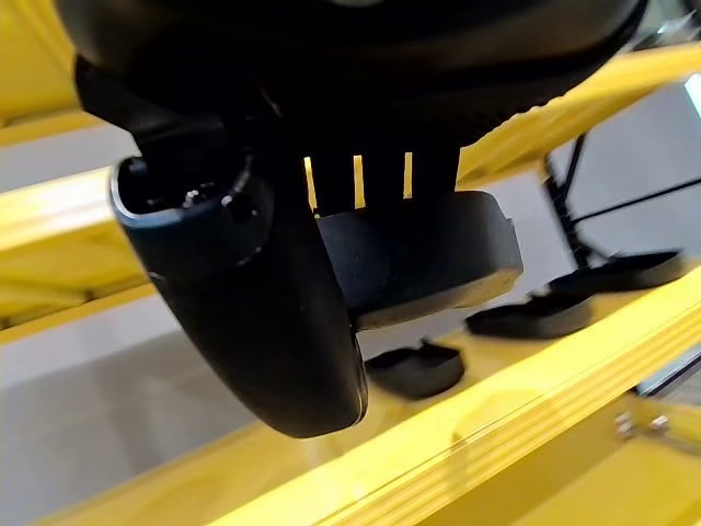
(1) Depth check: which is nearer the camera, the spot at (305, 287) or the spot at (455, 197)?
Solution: spot at (305, 287)
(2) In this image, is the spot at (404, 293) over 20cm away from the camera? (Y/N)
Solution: N
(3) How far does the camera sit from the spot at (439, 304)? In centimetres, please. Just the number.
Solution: 8.8
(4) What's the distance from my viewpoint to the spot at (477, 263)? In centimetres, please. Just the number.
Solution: 8.8
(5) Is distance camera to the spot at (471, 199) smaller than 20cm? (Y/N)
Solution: Y
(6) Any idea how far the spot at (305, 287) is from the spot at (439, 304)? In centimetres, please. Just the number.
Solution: 4.0
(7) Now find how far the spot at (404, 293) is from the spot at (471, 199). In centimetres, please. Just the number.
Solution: 3.5
